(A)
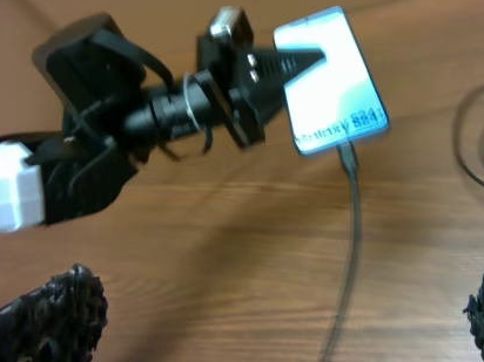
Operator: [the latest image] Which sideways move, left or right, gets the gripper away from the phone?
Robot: left
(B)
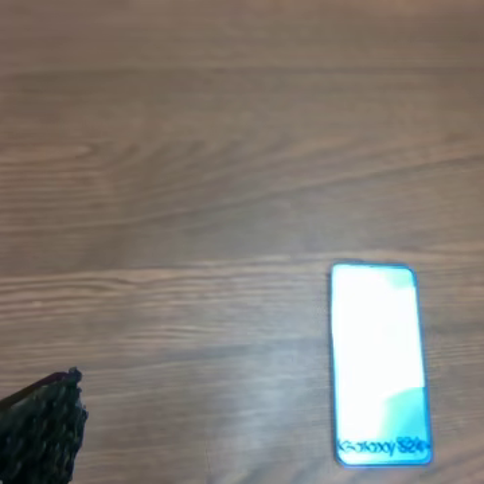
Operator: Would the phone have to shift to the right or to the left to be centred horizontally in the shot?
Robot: left
